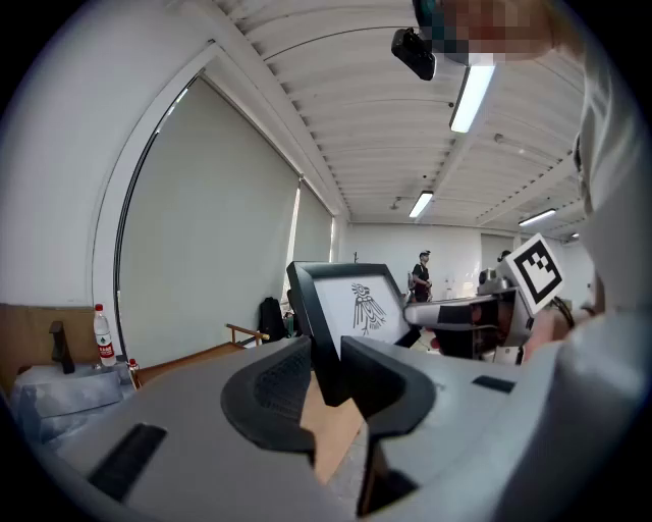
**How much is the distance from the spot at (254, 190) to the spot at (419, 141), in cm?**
223.8 centimeters or so.

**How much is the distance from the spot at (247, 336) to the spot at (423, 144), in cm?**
331.9 centimeters or so.

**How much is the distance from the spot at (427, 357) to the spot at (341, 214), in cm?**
419.6 centimeters or so.

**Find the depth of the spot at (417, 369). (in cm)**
Its depth is about 6.0 centimeters.

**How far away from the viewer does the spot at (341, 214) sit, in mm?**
4033 millimeters or so.

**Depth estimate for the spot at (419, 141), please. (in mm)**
The depth is 1616 millimeters.

